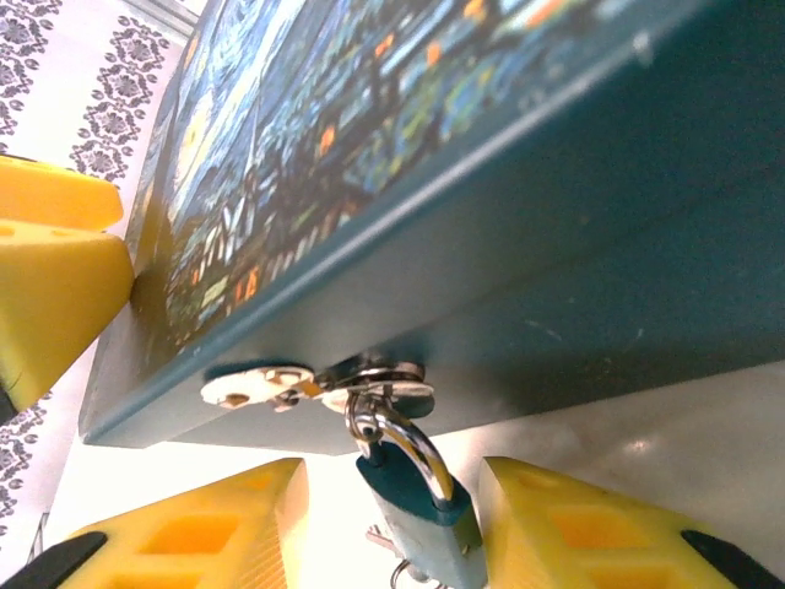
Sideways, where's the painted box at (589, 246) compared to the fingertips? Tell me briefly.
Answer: It's 1.6 centimetres to the right.
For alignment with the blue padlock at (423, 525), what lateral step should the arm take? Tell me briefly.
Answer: Looks like 0.5 centimetres to the right.
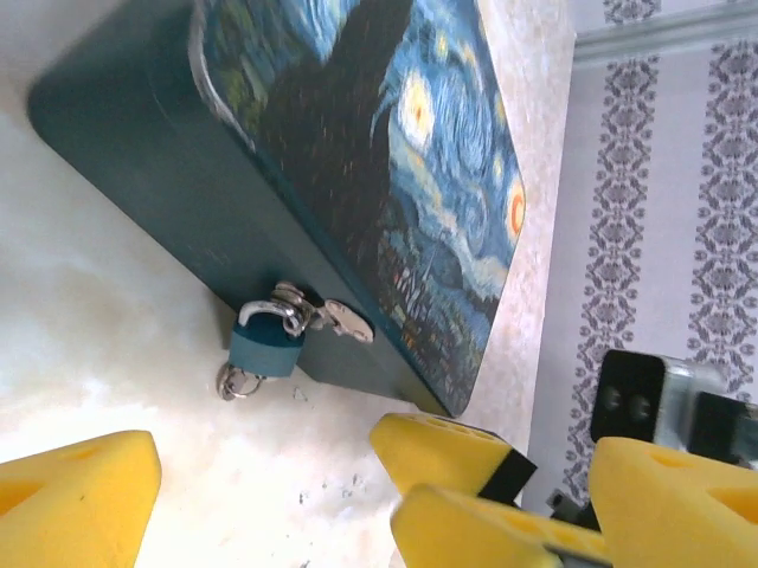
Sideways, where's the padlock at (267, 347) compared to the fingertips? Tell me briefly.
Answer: It's 3.7 centimetres to the left.
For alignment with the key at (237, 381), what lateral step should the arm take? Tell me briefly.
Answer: Looks like 5.5 centimetres to the left.
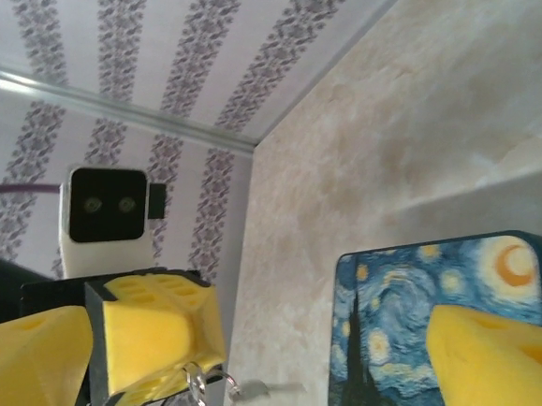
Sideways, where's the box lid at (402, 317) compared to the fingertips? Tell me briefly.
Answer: It's 9.4 centimetres to the right.
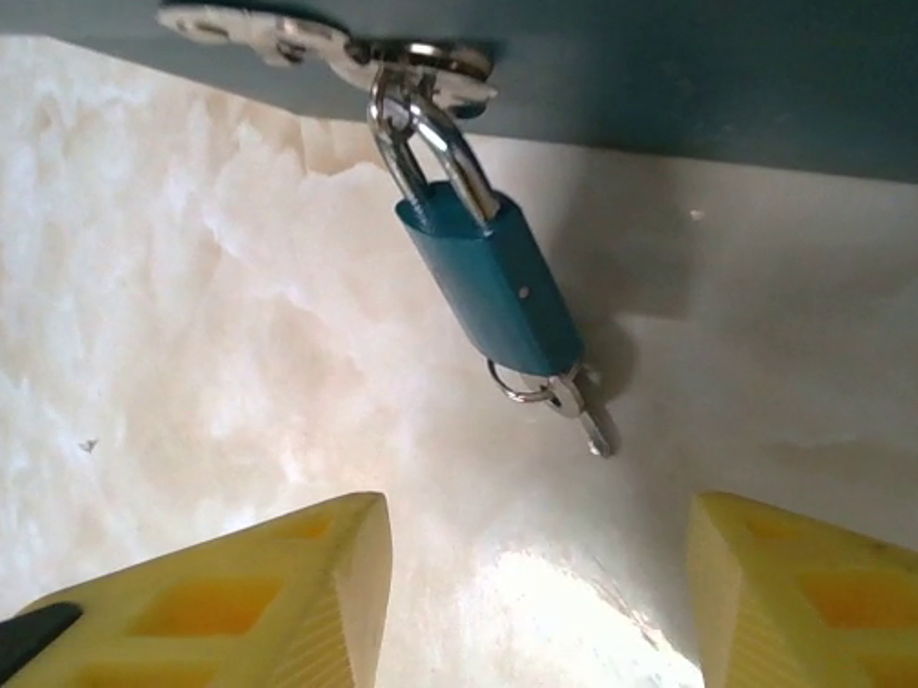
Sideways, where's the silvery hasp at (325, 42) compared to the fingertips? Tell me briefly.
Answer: It's 2.0 centimetres to the left.
